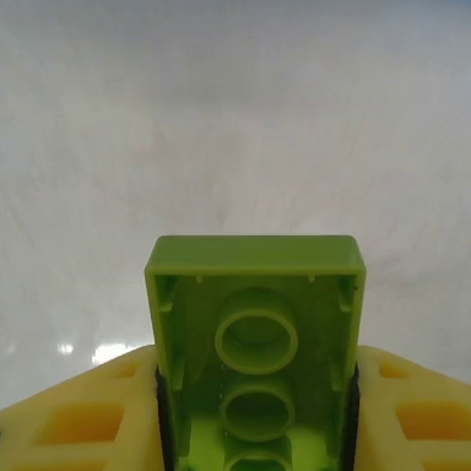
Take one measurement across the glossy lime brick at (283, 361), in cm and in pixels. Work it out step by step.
Actual span ≈ 3.0 cm
Endpoints: (158, 361), (355, 361)
Span in the image = 355 - 158 = 197 px
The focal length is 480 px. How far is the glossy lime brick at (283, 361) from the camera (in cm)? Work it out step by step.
Distance from the camera = focal length × actual span / span in the image = 480 × 3.0 / 197 = 7.3 cm
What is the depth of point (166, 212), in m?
0.213
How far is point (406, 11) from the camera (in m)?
0.214
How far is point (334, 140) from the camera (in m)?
0.218
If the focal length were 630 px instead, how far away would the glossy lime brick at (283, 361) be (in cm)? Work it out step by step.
Distance from the camera = focal length × actual span / span in the image = 630 × 3.0 / 197 = 9.6 cm
